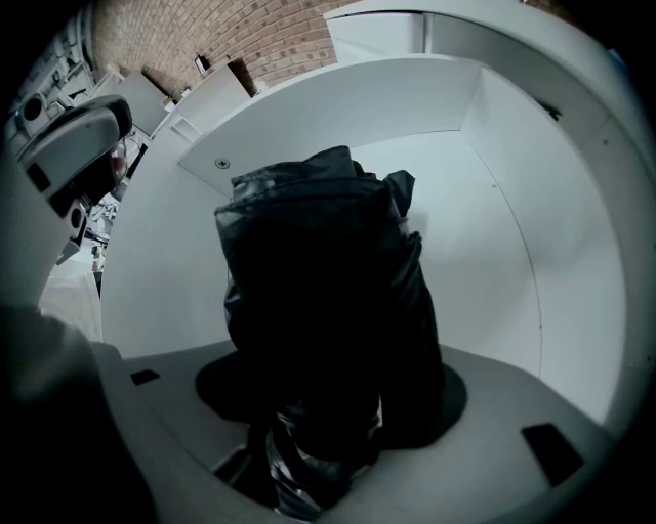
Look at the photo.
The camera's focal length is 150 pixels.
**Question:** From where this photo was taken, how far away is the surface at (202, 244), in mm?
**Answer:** 130 mm

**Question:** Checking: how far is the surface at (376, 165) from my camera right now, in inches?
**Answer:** 5.1 in

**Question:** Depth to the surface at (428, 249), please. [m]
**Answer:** 0.108 m

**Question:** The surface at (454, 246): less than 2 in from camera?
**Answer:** Nope

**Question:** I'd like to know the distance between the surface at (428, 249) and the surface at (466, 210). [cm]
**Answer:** 5.0 cm

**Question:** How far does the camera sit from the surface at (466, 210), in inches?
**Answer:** 4.0 in

